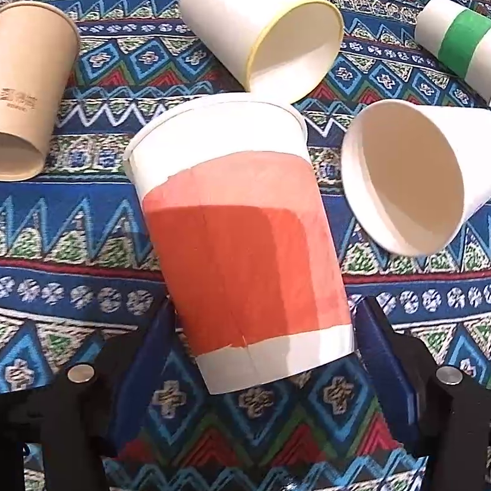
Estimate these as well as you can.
* **far object the tan cup located at (31, 41) vs the orange-banded paper cup located at (219, 170):** tan cup
* **object width the orange-banded paper cup located at (219, 170) (metres):** 0.055
